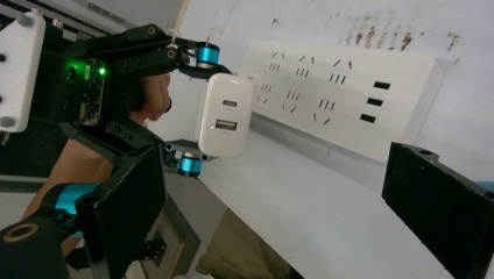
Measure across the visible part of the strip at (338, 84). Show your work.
Actual size ≈ 8.8 cm
Endpoints: (334, 143), (342, 48)
Size in the image = √((342 - 334)² + (143 - 48)²) = 95 px
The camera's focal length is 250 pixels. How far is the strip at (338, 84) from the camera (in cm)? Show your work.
Distance from the camera = focal length × actual size / size in the image = 250 × 8.8 / 95 = 23.2 cm
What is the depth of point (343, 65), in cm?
22.6
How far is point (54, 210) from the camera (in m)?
0.07
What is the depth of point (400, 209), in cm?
9.3
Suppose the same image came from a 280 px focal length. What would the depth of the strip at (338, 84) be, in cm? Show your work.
Distance from the camera = focal length × actual size / size in the image = 280 × 8.8 / 95 = 25.9 cm
